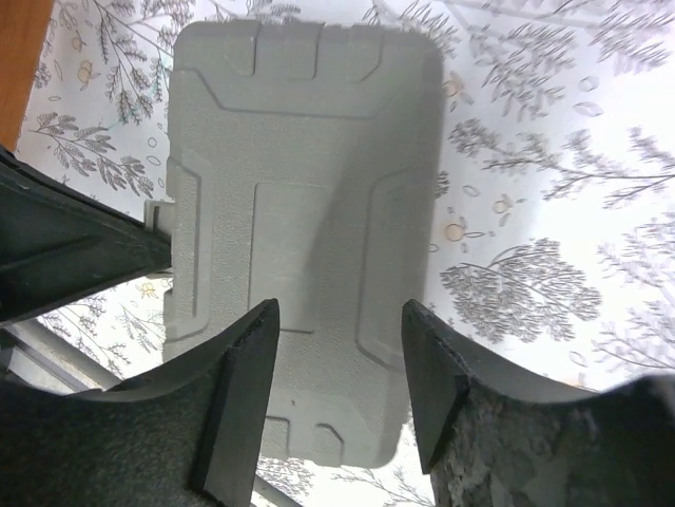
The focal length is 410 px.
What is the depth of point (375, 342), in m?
0.182
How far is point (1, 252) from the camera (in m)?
0.172
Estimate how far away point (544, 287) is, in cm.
20.4
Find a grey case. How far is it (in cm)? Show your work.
Location: (306, 124)
Endpoints: (286, 456), (310, 24)
Span in pixels = sqrt((310 - 286)^2 + (456 - 24)^2) = 433 px
Actual span ≈ 19.2 cm
Depth = focal length * actual span / span in pixels = 410 * 19.2 / 433 = 18.2 cm
